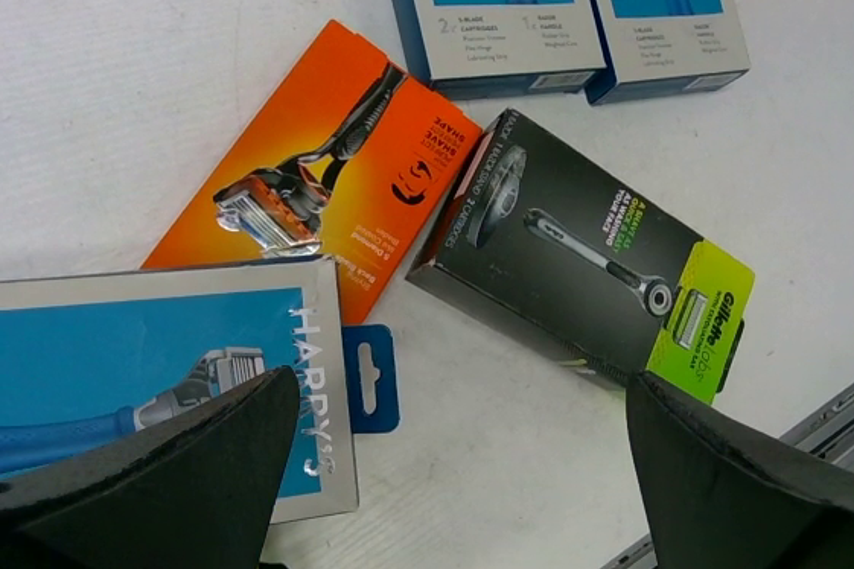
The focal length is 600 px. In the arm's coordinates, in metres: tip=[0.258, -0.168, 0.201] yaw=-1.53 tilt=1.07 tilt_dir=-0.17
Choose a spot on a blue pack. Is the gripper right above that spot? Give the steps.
Blue pack: pixel (152, 367)
Spot straight below the gripper: (370, 386)
Gap right in the image ~ -0.089 m
Gap up in the image ~ 0.006 m
Image right, in the arm's axes = (cos(yaw), sin(yaw)) = (cos(-1.53), sin(-1.53)) = (0.041, -0.999)
Image up, in the arm's axes = (-sin(yaw), cos(yaw)) = (0.999, 0.041)
Move = gap right * image right + gap up * image up = -0.089 * (0.041, -0.999) + 0.006 * (0.999, 0.041) = (0.002, 0.089) m
New position = tip + move = (0.258, -0.168) + (0.002, 0.089) = (0.260, -0.079) m
Distance to move = sqrt(0.002**2 + 0.089**2) = 0.089 m
Lined up (within 0.02 m)? 0.089 >= 0.02, so no
